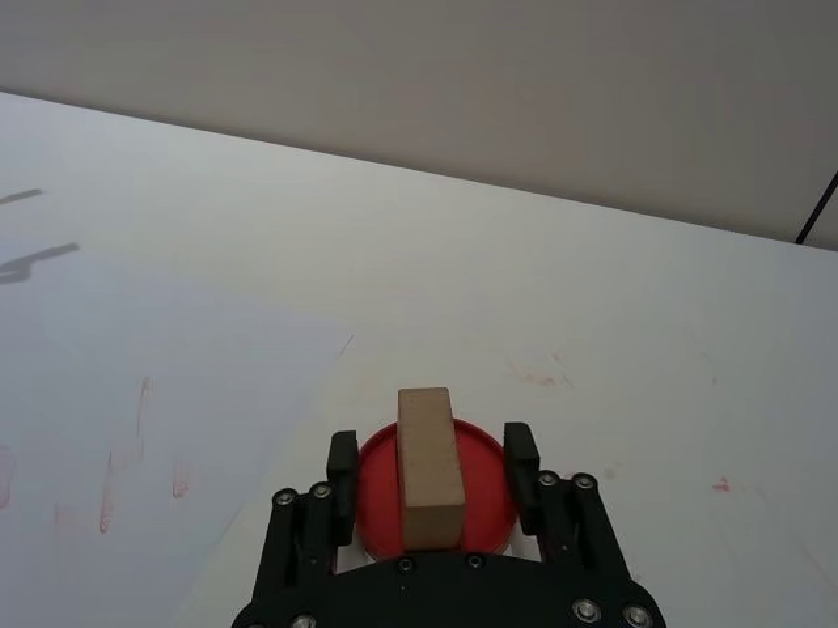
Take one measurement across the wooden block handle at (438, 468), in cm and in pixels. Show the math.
Actual span ≈ 1.7 cm
Edges: (400, 470), (460, 467)
Apparent span = √((460 - 400)² + (470 - 467)²) = 60 px
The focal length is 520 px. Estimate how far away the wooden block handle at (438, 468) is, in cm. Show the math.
Distance = focal length × actual span / apparent span = 520 × 1.7 / 60 = 14.7 cm
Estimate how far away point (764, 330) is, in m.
0.283
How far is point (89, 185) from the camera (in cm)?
37.1
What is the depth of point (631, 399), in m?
0.249
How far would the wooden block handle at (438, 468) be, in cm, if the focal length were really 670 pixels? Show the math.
Distance = focal length × actual span / apparent span = 670 × 1.7 / 60 = 19.0 cm
